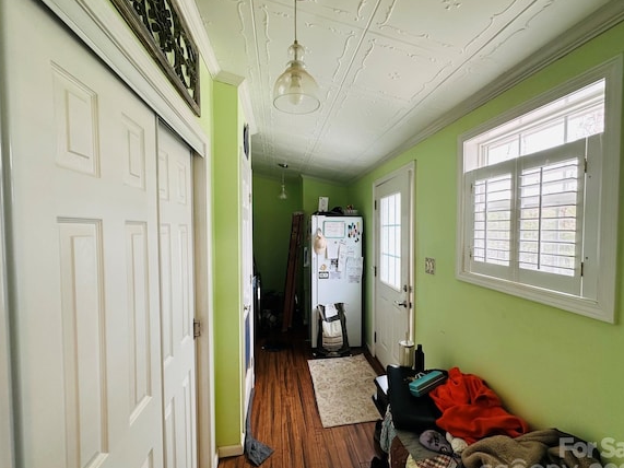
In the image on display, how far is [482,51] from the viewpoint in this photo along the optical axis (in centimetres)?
116

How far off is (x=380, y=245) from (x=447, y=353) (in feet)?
4.73

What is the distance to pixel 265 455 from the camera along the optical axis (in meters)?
1.78

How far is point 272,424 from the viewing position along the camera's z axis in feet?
6.84

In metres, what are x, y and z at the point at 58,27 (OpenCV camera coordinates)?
(-0.49, -0.40, 0.57)

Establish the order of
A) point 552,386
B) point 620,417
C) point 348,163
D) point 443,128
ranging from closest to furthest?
point 620,417
point 552,386
point 443,128
point 348,163

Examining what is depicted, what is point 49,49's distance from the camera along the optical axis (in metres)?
0.54

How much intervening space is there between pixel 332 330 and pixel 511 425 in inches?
88.4

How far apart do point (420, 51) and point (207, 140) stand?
1.12 m

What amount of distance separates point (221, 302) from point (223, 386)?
1.73 feet

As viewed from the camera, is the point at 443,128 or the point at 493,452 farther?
the point at 443,128

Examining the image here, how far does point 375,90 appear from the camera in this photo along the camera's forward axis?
5.14 feet

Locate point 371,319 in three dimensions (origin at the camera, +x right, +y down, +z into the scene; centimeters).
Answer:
(72, 103, 328)

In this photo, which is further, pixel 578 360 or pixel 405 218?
pixel 405 218

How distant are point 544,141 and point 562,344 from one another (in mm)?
865

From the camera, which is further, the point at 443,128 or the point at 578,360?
the point at 443,128

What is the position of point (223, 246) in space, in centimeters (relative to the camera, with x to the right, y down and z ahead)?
(-55, 8, 175)

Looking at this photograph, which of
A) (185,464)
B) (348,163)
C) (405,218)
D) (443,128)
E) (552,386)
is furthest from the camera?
(348,163)

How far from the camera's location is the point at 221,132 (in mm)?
1707

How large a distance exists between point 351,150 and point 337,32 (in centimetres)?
158

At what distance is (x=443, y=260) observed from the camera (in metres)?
1.85

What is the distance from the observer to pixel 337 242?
344 centimetres

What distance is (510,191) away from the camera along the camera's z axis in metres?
1.29
